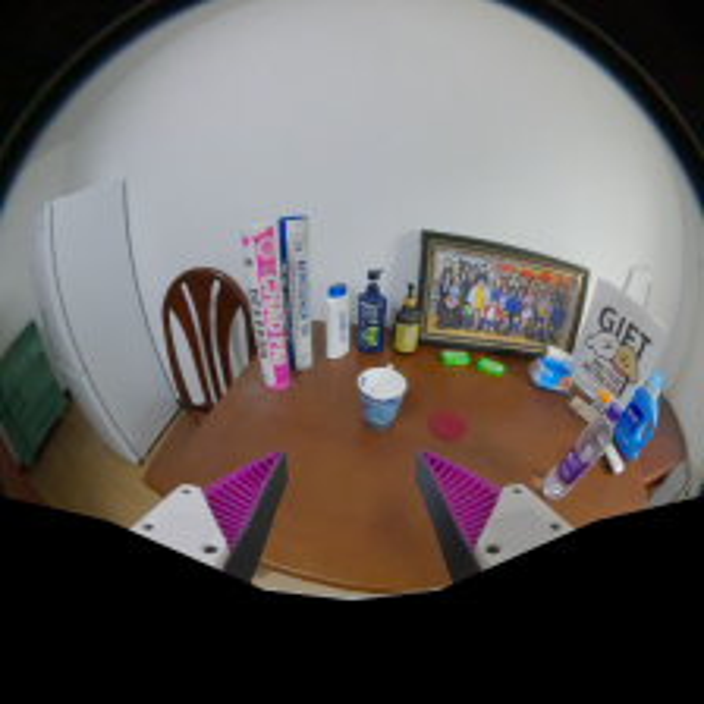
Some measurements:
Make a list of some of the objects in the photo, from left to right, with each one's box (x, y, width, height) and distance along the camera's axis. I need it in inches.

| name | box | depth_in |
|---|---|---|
| brown wooden chair | [163, 267, 92, 145] | 33.4 |
| white bottle | [327, 283, 22, 75] | 27.1 |
| blue white cup | [358, 365, 51, 66] | 22.4 |
| dark blue pump bottle | [358, 270, 29, 82] | 28.0 |
| framed group photo | [418, 229, 170, 126] | 29.7 |
| red round coaster | [431, 412, 34, 28] | 22.2 |
| green small package | [440, 349, 31, 16] | 29.7 |
| green small package | [478, 358, 28, 19] | 28.2 |

